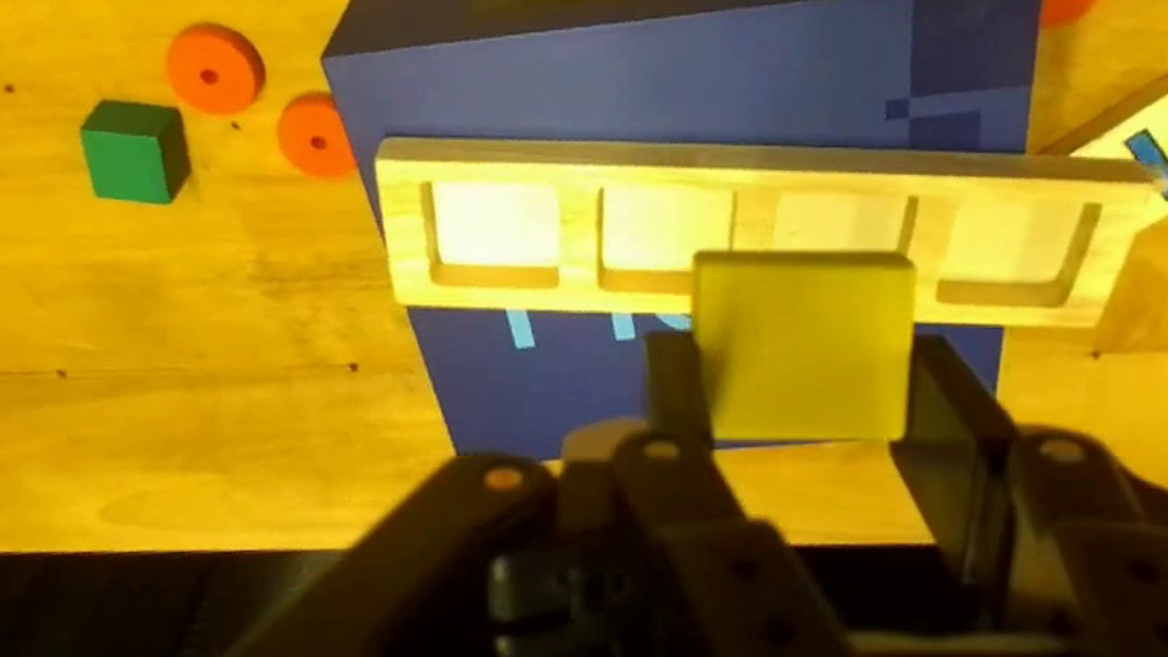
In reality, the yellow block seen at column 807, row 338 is 33 millimetres wide.
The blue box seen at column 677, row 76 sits 290 millimetres from the camera.
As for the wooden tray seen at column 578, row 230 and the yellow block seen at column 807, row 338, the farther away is the wooden tray.
